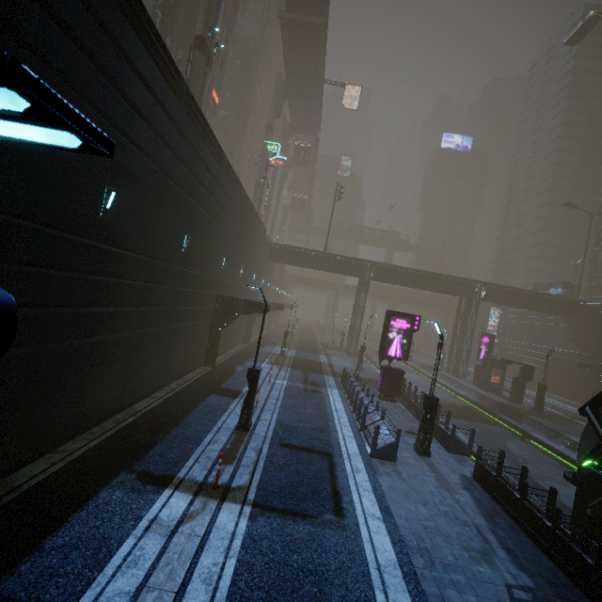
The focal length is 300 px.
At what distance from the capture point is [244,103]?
157 ft

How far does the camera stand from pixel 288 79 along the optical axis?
45812mm

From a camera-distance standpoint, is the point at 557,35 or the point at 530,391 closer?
the point at 530,391

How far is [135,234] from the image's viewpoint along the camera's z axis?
34.5 ft

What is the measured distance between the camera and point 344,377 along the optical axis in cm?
2111

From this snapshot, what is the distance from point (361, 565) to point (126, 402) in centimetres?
1003

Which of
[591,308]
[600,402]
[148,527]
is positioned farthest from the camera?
[591,308]

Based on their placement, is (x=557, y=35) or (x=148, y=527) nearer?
(x=148, y=527)

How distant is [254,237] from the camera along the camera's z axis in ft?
92.7

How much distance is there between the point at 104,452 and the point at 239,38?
61.2 metres

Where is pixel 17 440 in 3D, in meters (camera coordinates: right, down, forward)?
(-6.94, 3.42, 7.37)

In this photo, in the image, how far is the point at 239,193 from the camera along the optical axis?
22.4 m

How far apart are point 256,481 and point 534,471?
1594cm

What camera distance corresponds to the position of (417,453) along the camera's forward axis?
1276cm

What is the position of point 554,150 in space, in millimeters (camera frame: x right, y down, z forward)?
(56479, -33636, 67062)

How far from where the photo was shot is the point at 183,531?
647 cm

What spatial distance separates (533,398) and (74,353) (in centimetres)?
4108

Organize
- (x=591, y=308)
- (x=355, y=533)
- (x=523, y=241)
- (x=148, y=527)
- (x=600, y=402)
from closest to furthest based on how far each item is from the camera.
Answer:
(x=148, y=527)
(x=355, y=533)
(x=600, y=402)
(x=591, y=308)
(x=523, y=241)

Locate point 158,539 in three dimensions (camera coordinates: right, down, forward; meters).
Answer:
(-2.94, 4.91, 6.20)

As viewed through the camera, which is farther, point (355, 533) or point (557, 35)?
point (557, 35)

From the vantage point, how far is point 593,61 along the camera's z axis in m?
66.0

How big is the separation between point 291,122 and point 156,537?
6432 centimetres

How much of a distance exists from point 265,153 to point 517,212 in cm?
6713
